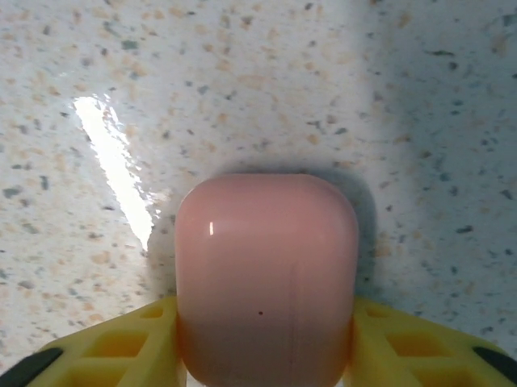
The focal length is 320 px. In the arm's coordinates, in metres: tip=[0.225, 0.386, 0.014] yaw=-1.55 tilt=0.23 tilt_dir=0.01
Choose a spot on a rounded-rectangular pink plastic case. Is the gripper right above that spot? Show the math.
Rounded-rectangular pink plastic case: at (266, 282)
Spot straight below the gripper: (264, 313)
Error right in the image: about 0.001 m
Error up in the image: about 0.020 m
Image right, in the arm's axes = (cos(yaw), sin(yaw)) = (cos(-1.55), sin(-1.55)) = (0.021, -1.000)
Image up, in the arm's axes = (-sin(yaw), cos(yaw)) = (1.000, 0.021)
Move = error right * image right + error up * image up = 0.001 * (0.021, -1.000) + 0.020 * (1.000, 0.021) = (0.020, -0.001) m
Target = tip + move = (0.225, 0.386) + (0.020, -0.001) = (0.245, 0.385) m
Length of the move = sqrt(0.020^2 + (-0.001)^2) = 0.02002 m
Lined up (within 0.02 m)? 0.02002 >= 0.02, so no
